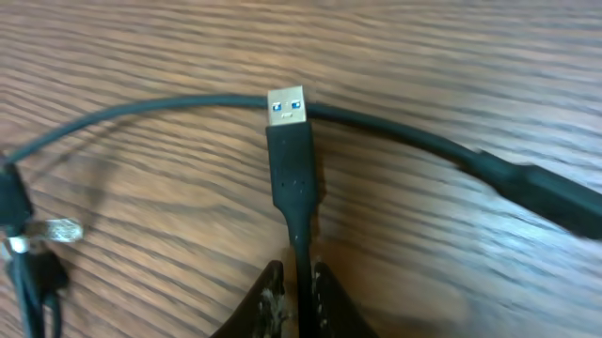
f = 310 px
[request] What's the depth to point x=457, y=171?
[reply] 89 millimetres.
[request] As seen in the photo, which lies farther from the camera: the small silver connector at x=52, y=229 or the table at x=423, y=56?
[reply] The small silver connector.
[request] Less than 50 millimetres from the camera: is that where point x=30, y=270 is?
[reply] No.
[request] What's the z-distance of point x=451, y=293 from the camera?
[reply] 86 millimetres.
